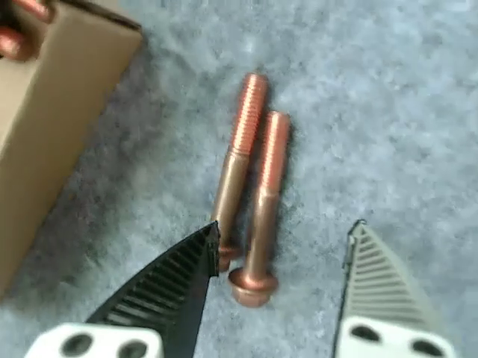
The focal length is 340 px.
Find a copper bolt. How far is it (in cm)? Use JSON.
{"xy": [252, 96], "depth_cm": 11.8}
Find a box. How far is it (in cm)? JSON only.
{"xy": [54, 95], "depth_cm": 9.5}
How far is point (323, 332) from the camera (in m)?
0.148
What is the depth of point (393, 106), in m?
0.120
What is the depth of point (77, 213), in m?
0.146
